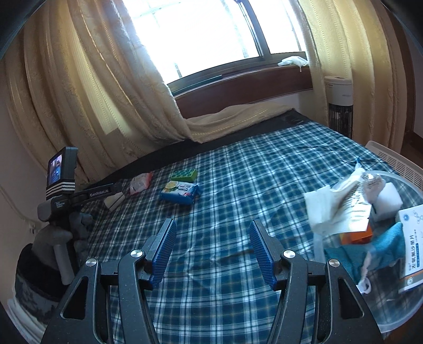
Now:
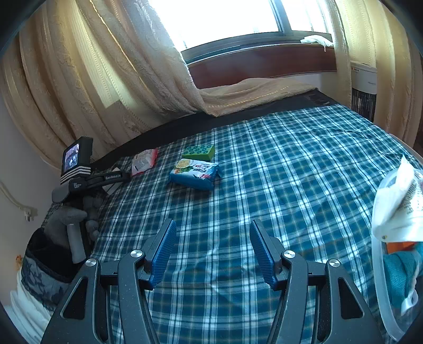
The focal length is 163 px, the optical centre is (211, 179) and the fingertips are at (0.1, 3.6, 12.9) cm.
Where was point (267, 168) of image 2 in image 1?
[236, 185]
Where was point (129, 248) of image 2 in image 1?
[128, 251]
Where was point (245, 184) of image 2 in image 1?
[218, 199]
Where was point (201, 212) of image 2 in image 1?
[183, 222]
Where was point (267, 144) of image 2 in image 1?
[239, 166]
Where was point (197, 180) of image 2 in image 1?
[181, 197]
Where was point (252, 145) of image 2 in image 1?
[227, 168]
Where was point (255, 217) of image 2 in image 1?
[222, 223]
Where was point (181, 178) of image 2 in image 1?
[169, 196]
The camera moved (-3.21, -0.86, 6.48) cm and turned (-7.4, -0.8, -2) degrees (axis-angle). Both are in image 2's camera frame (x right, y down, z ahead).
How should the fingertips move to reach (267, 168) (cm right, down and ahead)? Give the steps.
Same point in image 1: (236, 185)
Lens distortion: too large to triangulate
Depth by eye ≈ 23.0 cm
Right of the camera ≈ 8.2 cm
Down from the camera ≈ -1.6 cm
Offset = (right, down, depth) - fingertips = (8.2, -1.6, 23.0) - (0.1, 3.6, 12.9) = (8.1, -5.2, 10.1) cm
Between the fingers? no
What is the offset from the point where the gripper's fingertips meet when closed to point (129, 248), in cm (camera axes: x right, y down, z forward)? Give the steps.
Same point in image 1: (128, 251)
Lens distortion: too large to triangulate
Depth by eye ≈ 20.6 cm
Right of the camera ≈ -12.2 cm
Down from the camera ≈ 10.2 cm
Offset = (right, down, depth) - fingertips = (-12.2, 10.2, 20.6) - (0.1, 3.6, 12.9) = (-12.3, 6.6, 7.7) cm
Between the fingers? no
